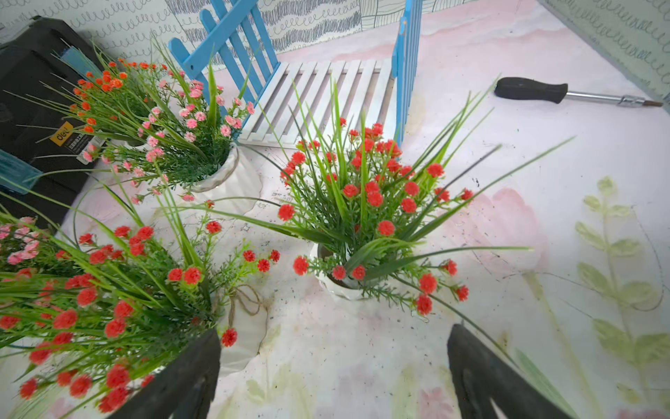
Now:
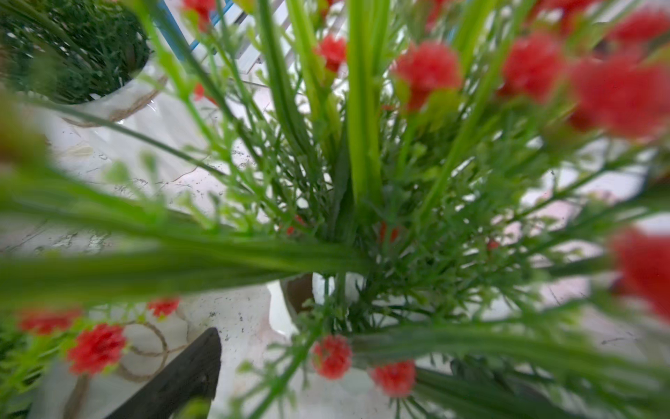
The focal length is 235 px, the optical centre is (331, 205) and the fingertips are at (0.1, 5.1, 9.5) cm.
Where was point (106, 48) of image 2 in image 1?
[216, 152]
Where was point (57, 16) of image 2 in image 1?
[200, 145]
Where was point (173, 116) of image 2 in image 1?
[242, 179]
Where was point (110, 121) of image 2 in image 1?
[213, 187]
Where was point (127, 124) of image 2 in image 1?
[221, 187]
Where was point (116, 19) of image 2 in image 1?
[222, 139]
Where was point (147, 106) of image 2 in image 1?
[230, 176]
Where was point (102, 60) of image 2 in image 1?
[213, 158]
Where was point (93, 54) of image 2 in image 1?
[210, 156]
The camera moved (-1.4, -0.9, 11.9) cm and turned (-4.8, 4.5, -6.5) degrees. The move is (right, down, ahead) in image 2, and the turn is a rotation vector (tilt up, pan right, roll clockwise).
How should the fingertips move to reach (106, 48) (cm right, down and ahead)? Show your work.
Same point in image 1: (216, 152)
Lens distortion: small
With the camera's turn undone = (216, 152) rotated by (4.8, -4.5, 6.5) degrees = (197, 113)
Parallax in x = 197 − 106 = 91 px
Pixels from centre = 197 − 331 = -134 px
Depth = (focal length × move right − pixels from centre × move ahead) / parallax = (235 × (-1.4) − (-134) × 11.9) / 91 = (-329 − (-1594.6)) / 91 = 1265.6 / 91 = 13.9 cm
Right of the camera ≈ -13.4 cm
Down from the camera ≈ -8.8 cm
Offset = (right, down, depth) − fingertips = (-13.4, -8.8, 13.9) − (0.1, 5.1, 9.5) = (-13.5, -13.9, 4.4) cm
If I closed now, would that point be between the fingertips? no
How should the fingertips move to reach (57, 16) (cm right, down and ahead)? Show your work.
Same point in image 1: (200, 145)
Lens distortion: small
With the camera's turn undone = (200, 145) rotated by (4.8, -4.5, 6.5) degrees = (180, 103)
Parallax in x = 180 − 57 = 123 px
Pixels from centre = 180 − 331 = -151 px
Depth = (focal length × move right − pixels from centre × move ahead) / parallax = (235 × (-1.4) − (-151) × 11.9) / 123 = (-329 − (-1796.9)) / 123 = 1467.9 / 123 = 11.9 cm
Right of the camera ≈ -14.0 cm
Down from the camera ≈ -8.9 cm
Offset = (right, down, depth) − fingertips = (-14.0, -8.9, 11.9) − (0.1, 5.1, 9.5) = (-14.1, -14.0, 2.4) cm
If I closed now, would that point be between the fingertips? no
